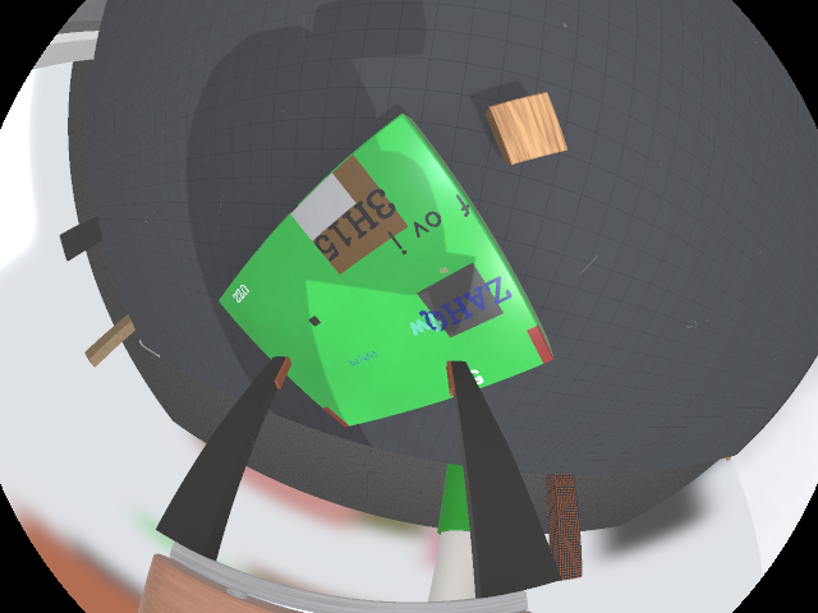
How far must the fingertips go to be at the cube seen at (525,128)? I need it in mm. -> 114 mm.
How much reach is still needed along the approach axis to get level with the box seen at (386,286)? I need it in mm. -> 23 mm.
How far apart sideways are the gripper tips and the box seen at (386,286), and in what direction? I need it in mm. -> Right by 9 mm.
